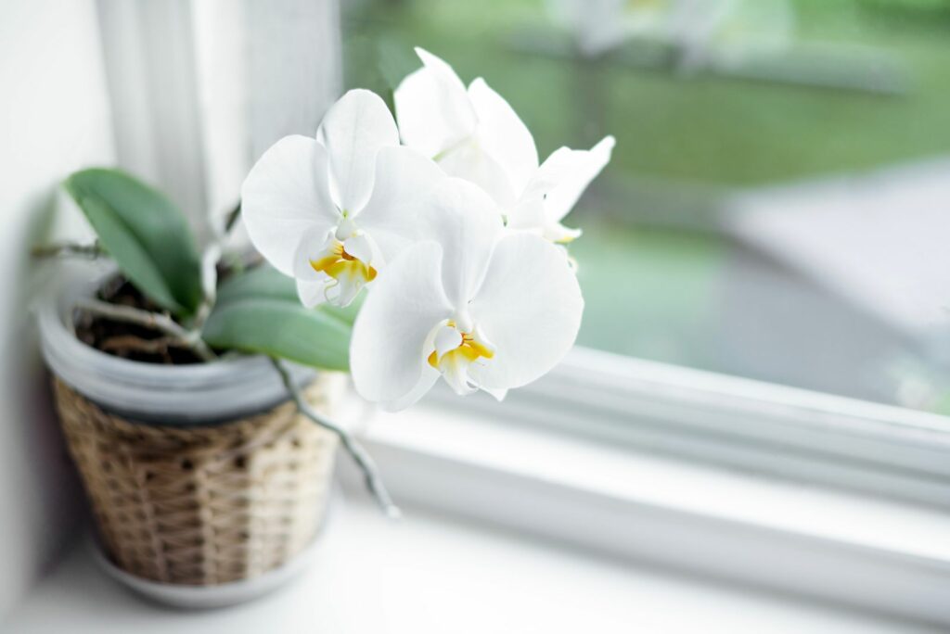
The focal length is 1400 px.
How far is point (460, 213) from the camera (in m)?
0.516
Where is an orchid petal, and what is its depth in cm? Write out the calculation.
Position in the image: (399, 325)
Edges: (374, 399), (426, 242)
Size in pixels = √((426 − 374)² + (399 − 242)²) = 165 px
True size ≈ 6.1 cm
Depth = focal length × true size / size in pixels = 1400 × 6.1 / 165 = 51.8 cm
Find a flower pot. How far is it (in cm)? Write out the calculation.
Position in the image: (193, 458)
Edges: (42, 344), (313, 538)
Size in pixels = √((313 − 42)² + (538 − 344)²) = 333 px
True size ≈ 15.6 cm
Depth = focal length × true size / size in pixels = 1400 × 15.6 / 333 = 65.6 cm
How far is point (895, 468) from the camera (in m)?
0.753
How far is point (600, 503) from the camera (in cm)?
75.0
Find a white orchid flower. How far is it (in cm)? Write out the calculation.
Position in the image: (464, 306)
Edges: (353, 378), (557, 247)
Size in pixels = √((557 − 353)² + (378 − 247)²) = 242 px
True size ≈ 9.0 cm
Depth = focal length × true size / size in pixels = 1400 × 9.0 / 242 = 52.1 cm
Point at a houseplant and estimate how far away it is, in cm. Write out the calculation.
Position in the image: (260, 329)
Edges: (83, 481), (610, 140)
Size in pixels = √((610 − 83)² + (481 − 140)²) = 628 px
True size ≈ 27.9 cm
Depth = focal length × true size / size in pixels = 1400 × 27.9 / 628 = 62.2 cm
